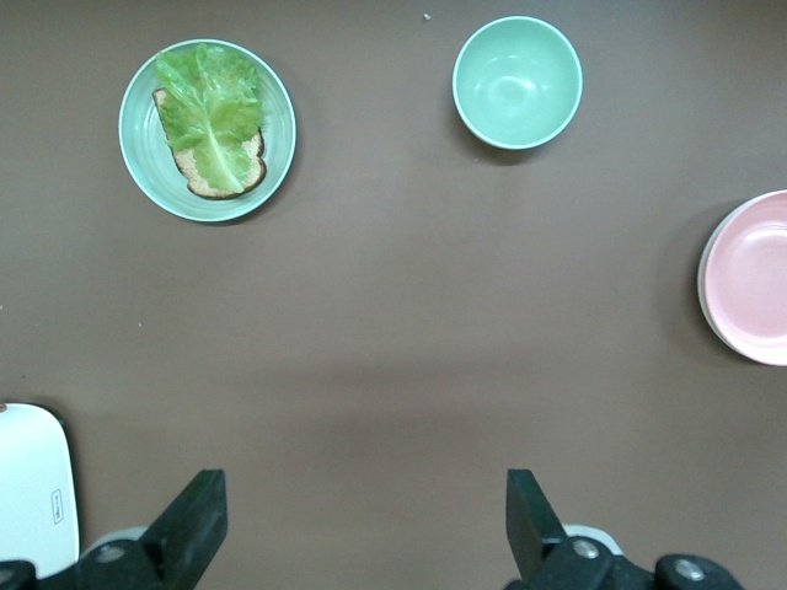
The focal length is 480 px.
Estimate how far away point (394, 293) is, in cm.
56.2
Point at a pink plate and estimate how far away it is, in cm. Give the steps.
Pixel: (742, 277)
Opposite edges: (742, 205), (742, 353)
Apparent span = 353 - 205 = 148 px
True span ~ 16.5 cm
Distance = focal length * true span / apparent span = 480 * 16.5 / 148 = 53.5 cm
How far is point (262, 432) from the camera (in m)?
0.580
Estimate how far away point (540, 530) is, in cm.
11.4
